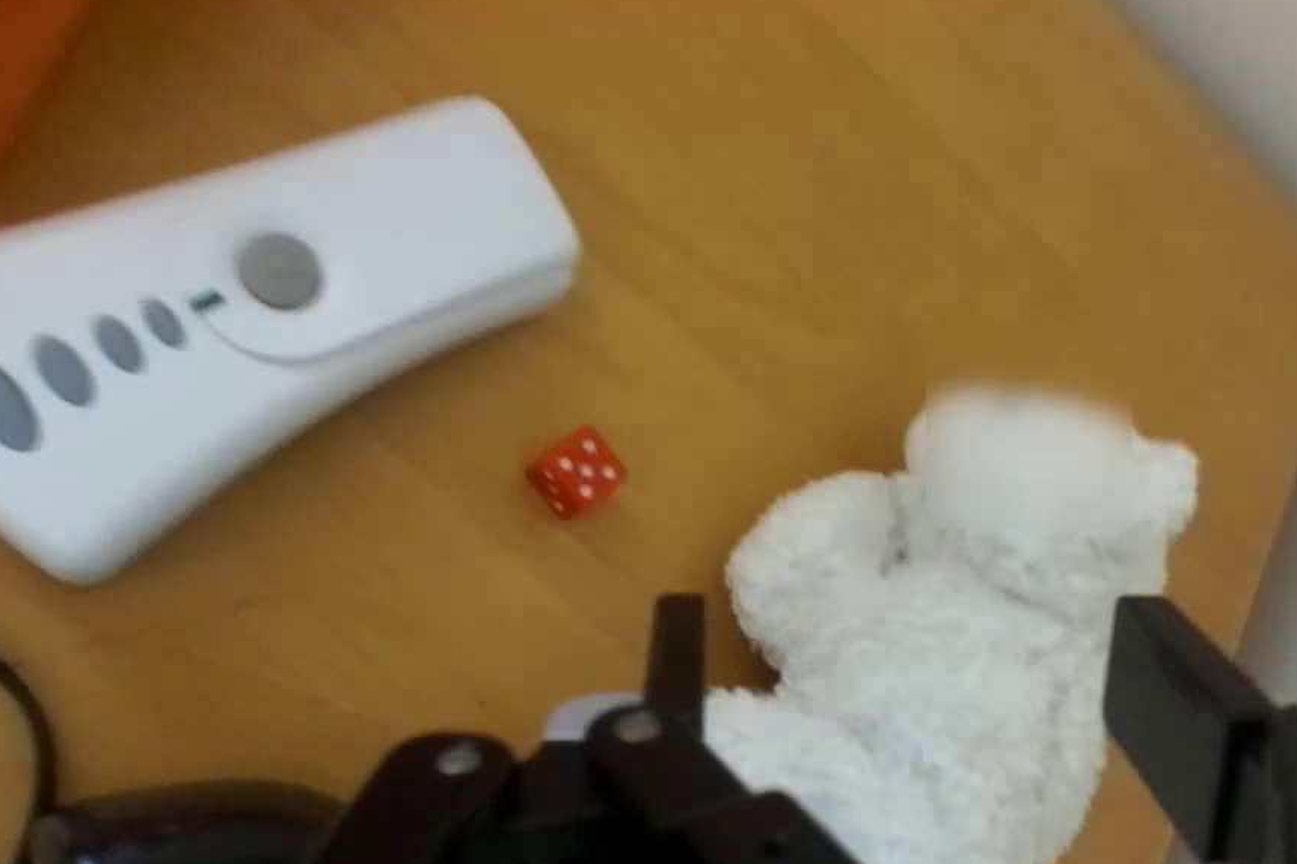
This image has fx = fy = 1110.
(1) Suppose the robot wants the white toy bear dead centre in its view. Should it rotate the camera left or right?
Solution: Right.
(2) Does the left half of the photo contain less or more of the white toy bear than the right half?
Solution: Less.
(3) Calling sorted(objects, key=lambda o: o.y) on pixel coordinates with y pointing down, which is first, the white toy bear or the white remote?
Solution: The white remote.
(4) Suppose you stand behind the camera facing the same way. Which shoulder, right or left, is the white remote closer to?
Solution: Left.
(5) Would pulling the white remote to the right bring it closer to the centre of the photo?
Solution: Yes.
